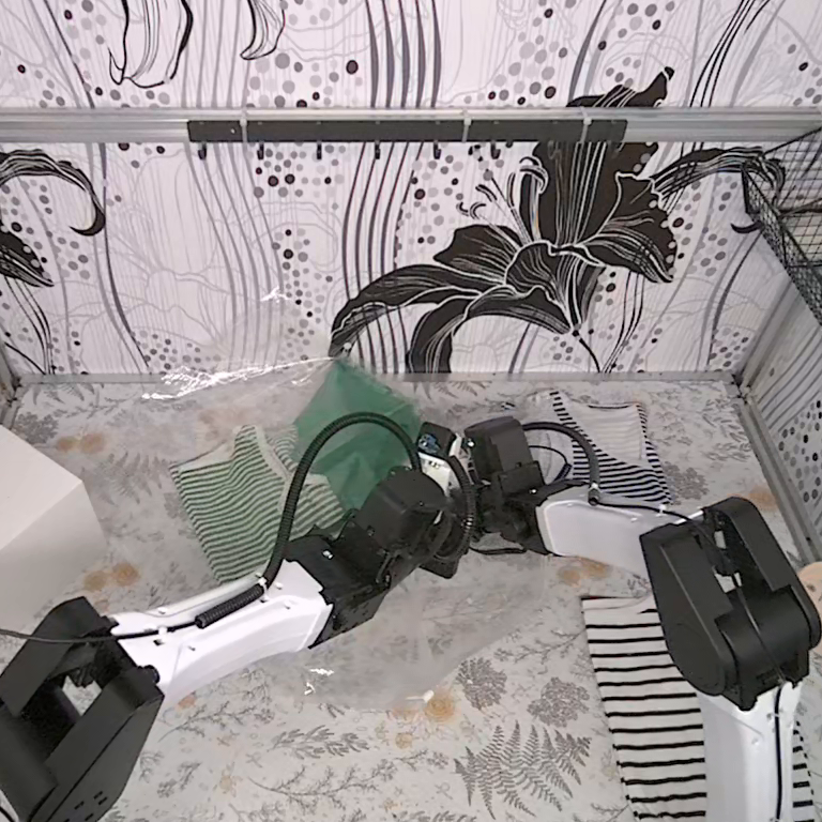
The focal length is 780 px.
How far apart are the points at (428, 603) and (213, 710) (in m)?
0.292
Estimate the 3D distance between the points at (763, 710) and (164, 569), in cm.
69.8
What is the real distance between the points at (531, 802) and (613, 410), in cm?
59.6
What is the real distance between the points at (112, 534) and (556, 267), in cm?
72.8
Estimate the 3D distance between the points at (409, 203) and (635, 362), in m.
0.478
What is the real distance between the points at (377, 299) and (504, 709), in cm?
60.0
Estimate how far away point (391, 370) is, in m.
1.266
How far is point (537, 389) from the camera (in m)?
1.216
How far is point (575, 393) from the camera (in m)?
1.213
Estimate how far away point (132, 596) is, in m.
0.986
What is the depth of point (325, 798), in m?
0.837
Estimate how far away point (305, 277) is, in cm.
113.7
